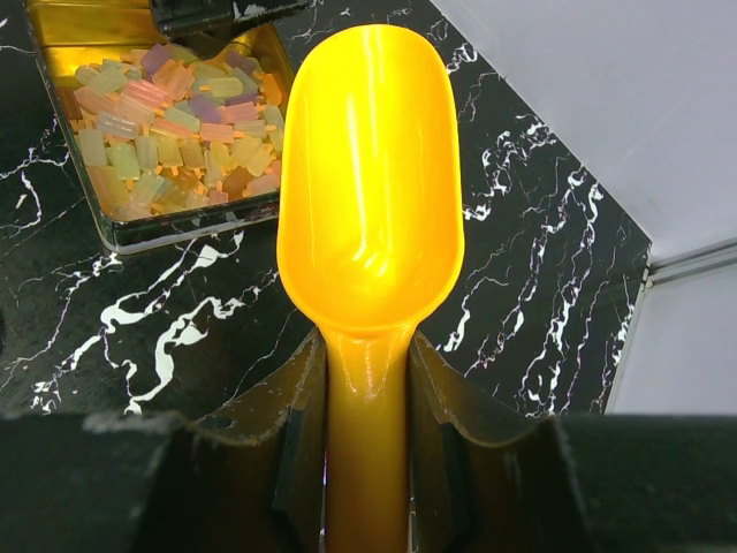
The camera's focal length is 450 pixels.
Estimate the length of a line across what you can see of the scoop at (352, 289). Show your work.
Actual span ≈ 4.9 cm
Endpoints: (286, 289), (450, 289)
Span in pixels = 450 - 286 = 164 px
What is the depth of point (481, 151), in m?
0.530
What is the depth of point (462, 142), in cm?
51.9
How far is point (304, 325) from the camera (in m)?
0.370
